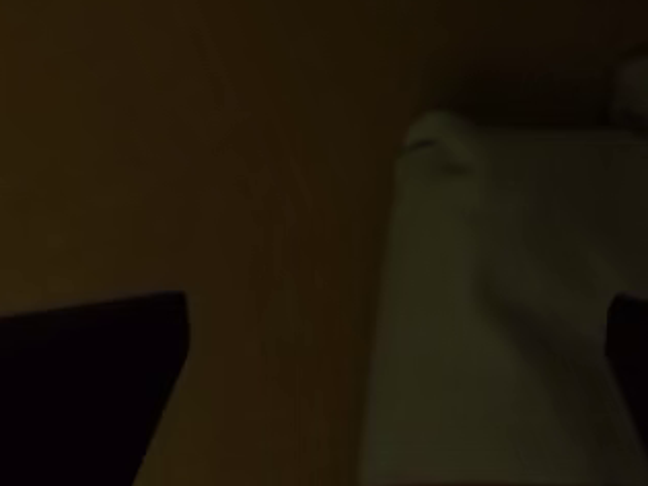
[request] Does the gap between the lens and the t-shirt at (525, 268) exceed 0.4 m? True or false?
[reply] false
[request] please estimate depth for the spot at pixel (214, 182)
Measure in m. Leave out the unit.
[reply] 0.319
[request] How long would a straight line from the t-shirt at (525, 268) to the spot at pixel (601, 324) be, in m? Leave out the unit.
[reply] 0.046
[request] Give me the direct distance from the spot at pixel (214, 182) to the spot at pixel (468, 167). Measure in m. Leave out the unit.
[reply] 0.114
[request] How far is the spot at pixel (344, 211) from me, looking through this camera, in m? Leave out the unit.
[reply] 0.327
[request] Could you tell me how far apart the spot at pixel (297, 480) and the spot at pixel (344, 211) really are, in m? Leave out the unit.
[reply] 0.126
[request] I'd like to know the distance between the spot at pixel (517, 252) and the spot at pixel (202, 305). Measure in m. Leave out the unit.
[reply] 0.136
